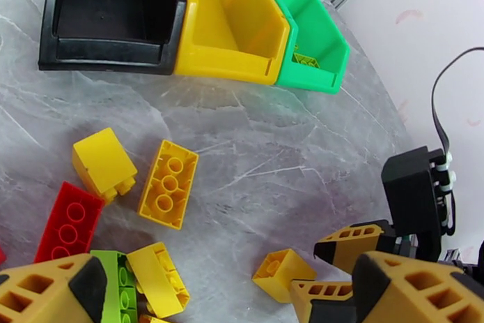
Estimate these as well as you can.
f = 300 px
Which side edge of the frame is the green lego seen at [122, 291] farthest from: right or left?
Answer:
right
If I pad the canvas so the green lego seen at [122, 291] ends up centred, which side needs no padding, right or left?
Answer:
right
